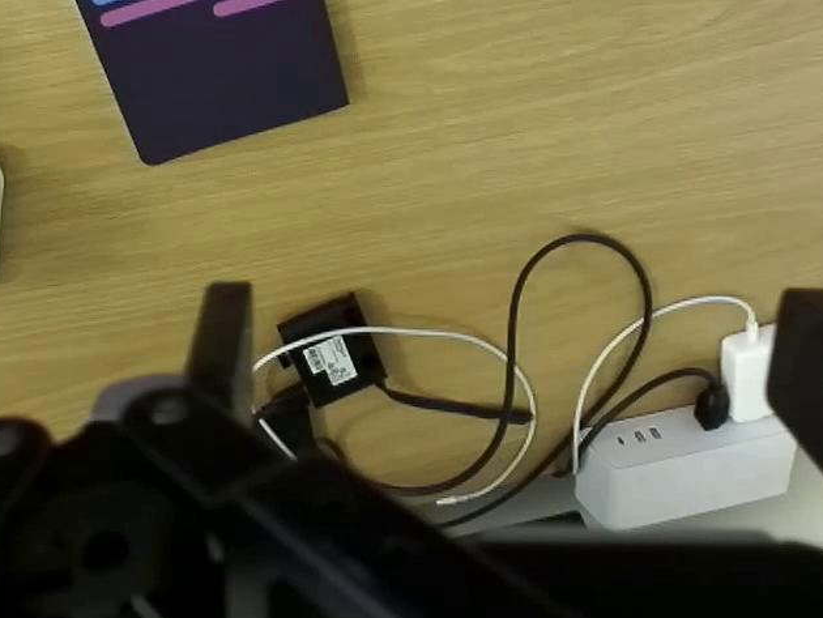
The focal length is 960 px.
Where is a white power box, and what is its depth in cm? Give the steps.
Pixel: (668, 471)
Opposite edges: (672, 410), (695, 514)
Apparent span = sqrt((695 - 672)**2 + (514 - 410)**2) = 107 px
Actual span ~ 9.8 cm
Distance = focal length * actual span / apparent span = 960 * 9.8 / 107 = 87.9 cm
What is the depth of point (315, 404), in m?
0.731
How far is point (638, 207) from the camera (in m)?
0.705
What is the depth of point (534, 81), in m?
0.626
